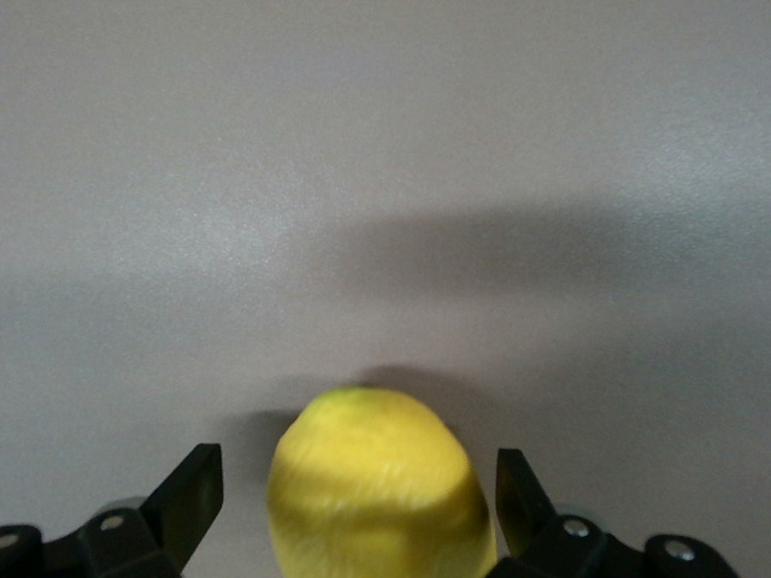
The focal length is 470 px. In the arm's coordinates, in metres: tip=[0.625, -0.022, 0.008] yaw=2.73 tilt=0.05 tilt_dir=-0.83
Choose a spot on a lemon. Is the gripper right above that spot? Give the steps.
Lemon: at (380, 476)
Going straight down, the gripper lands at: (360, 470)
Offset right in the picture ≈ 0.010 m
Offset up in the picture ≈ 0.015 m
Picture right, in the arm's axes = (cos(yaw), sin(yaw)) = (cos(2.73), sin(2.73)) = (-0.916, 0.400)
Picture up, in the arm's axes = (-sin(yaw), cos(yaw)) = (-0.400, -0.916)
Move = offset right × picture right + offset up × picture up = 0.010 × (-0.916, 0.400) + 0.015 × (-0.400, -0.916) = (-0.015, -0.010) m
New position = tip + move = (0.625, -0.022) + (-0.015, -0.010) = (0.610, -0.032) m
Distance to move = √((-0.015)² + (-0.010)²) = 0.018 m
Lined up (within 0.02 m)? 0.018 < 0.02, so yes
